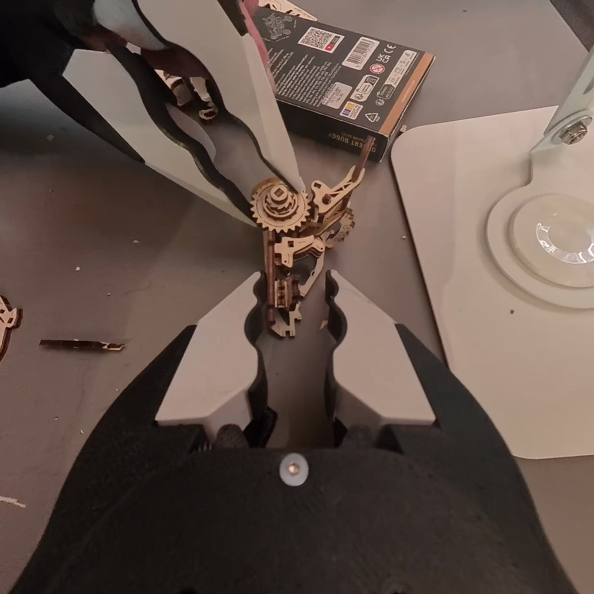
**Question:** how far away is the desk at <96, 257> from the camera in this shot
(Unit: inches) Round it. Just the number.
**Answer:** 7

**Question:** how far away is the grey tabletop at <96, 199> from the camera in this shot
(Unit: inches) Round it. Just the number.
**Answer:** 8

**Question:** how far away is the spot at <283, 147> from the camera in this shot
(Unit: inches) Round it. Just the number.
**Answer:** 5

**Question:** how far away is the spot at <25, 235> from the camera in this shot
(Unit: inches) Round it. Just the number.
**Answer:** 8

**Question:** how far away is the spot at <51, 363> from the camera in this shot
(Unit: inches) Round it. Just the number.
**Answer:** 6

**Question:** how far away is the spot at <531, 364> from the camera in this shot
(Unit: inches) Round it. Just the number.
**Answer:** 5

